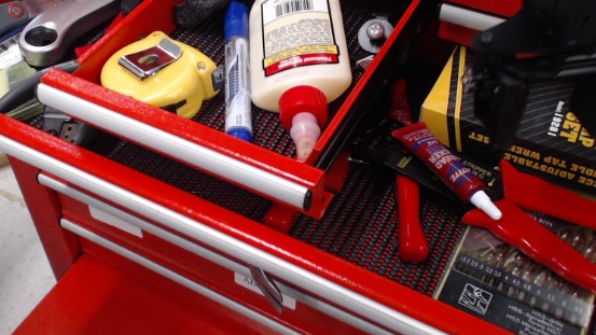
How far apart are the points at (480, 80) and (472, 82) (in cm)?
0.4
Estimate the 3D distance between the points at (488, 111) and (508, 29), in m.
0.053
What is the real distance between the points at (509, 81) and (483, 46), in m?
0.021
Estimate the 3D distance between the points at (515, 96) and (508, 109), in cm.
0.8
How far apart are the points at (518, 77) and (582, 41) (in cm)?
3.0
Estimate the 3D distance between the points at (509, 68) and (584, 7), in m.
0.042
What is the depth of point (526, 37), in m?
0.294
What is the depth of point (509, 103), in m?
0.306
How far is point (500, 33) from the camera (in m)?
0.296
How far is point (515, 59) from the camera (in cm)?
30.0
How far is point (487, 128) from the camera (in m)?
0.341
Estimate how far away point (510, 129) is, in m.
0.322
